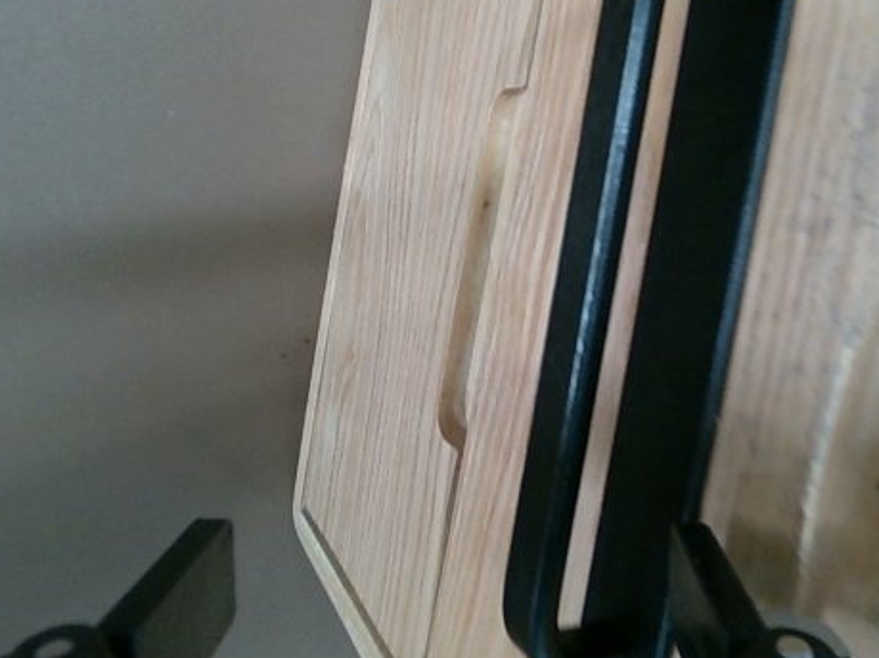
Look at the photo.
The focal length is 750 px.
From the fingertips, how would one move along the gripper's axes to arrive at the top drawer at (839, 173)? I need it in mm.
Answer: 84 millimetres right, 71 millimetres up and 5 millimetres forward, relative to the hand.
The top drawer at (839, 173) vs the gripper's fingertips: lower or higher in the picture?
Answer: The top drawer at (839, 173) is higher in the picture.
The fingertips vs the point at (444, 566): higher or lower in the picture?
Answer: The fingertips are higher in the picture.
